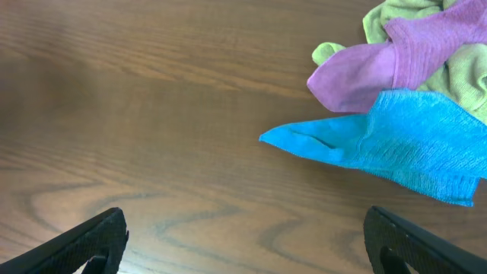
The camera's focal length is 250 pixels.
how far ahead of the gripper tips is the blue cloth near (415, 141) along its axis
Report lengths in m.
0.231
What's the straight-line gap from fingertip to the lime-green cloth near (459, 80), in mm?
393
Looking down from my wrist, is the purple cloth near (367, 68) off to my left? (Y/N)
N
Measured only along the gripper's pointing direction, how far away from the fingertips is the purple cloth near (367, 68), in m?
0.283
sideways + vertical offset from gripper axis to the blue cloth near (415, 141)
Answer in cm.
right 23.6; down 7.5
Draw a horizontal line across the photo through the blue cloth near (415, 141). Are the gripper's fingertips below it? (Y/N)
Y
